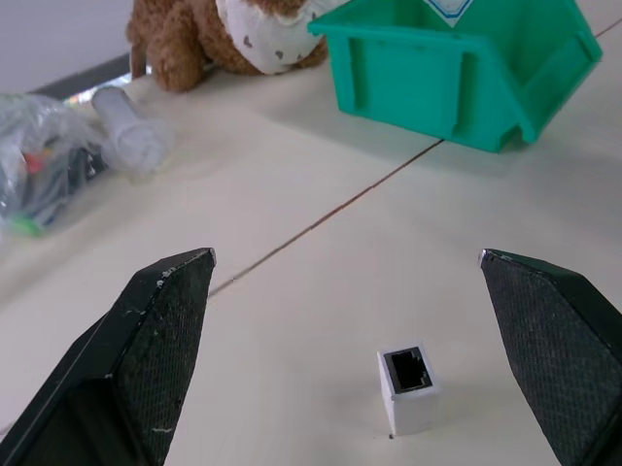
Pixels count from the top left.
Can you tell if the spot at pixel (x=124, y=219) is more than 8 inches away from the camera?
Yes

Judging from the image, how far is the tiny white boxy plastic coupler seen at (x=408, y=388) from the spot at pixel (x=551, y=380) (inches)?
2.6 inches

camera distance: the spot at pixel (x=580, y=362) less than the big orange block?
This photo doesn't show any big orange block.

